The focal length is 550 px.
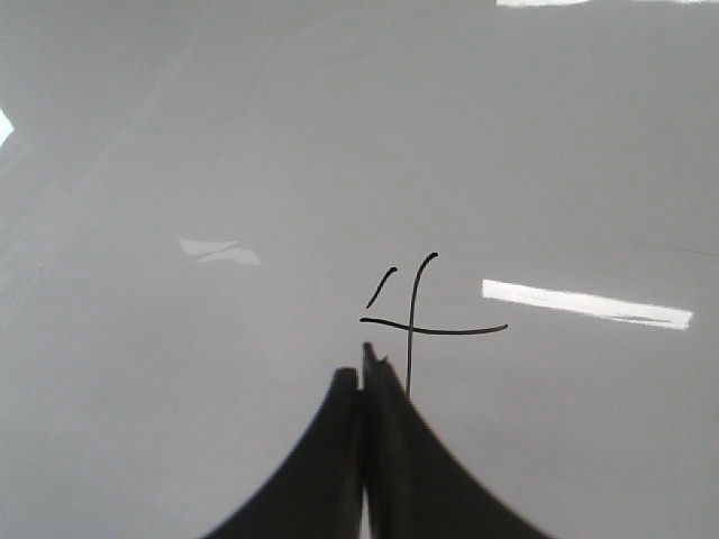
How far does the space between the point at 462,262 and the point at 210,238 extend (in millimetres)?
220

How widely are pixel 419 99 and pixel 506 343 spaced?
0.20 m

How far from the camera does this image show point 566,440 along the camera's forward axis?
0.39 metres

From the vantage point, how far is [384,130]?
0.45 meters

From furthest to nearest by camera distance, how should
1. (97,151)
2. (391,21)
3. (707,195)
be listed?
(97,151), (391,21), (707,195)

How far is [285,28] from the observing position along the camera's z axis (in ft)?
1.61

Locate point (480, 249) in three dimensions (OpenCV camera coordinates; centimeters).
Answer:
(9.4, -0.5, 41.9)

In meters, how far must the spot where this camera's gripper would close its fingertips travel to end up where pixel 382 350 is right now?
0.32

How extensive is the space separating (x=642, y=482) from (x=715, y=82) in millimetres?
277

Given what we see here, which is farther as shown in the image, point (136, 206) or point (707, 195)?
point (136, 206)

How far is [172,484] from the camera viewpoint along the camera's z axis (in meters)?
0.47

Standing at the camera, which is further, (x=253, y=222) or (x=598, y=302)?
(x=253, y=222)

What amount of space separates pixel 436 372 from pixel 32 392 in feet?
1.25

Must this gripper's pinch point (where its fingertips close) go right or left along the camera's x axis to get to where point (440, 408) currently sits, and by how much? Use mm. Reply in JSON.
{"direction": "right", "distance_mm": 60}

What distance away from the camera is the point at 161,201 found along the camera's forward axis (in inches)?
19.95

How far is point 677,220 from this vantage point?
0.38m

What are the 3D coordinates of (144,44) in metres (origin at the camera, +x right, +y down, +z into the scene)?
(-0.202, -0.203, 0.533)

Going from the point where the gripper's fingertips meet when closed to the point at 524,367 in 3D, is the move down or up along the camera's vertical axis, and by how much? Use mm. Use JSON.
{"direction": "down", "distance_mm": 48}

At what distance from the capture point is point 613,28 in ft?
1.35

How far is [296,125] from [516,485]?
0.33m

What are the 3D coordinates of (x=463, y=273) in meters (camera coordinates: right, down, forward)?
(0.082, 0.013, 0.421)

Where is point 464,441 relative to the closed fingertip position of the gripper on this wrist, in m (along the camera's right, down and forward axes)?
(0.076, 0.104, 0.290)

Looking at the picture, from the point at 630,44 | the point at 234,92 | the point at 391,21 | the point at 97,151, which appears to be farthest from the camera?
the point at 97,151

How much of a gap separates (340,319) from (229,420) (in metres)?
0.13

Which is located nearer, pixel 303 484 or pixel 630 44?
pixel 303 484

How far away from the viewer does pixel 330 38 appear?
477 millimetres

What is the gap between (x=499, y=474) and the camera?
15.63 inches
